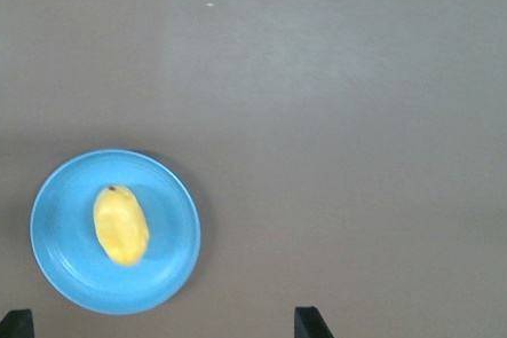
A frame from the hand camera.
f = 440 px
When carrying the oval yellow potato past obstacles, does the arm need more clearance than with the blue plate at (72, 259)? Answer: No.
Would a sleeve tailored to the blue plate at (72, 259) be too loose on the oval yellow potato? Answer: Yes.
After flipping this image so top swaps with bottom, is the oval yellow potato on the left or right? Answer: Left.
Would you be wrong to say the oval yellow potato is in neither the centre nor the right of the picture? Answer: No.
